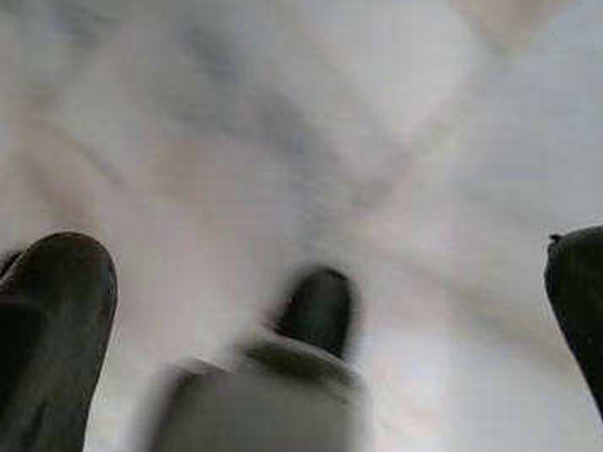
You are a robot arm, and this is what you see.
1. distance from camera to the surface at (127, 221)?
59.7 centimeters
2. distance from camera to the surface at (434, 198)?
59.0 centimeters
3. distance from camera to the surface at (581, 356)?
9.9 centimeters
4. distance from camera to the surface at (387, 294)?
59.4 centimeters
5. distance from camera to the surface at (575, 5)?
57.8 centimeters
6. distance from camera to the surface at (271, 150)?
59.3 centimeters
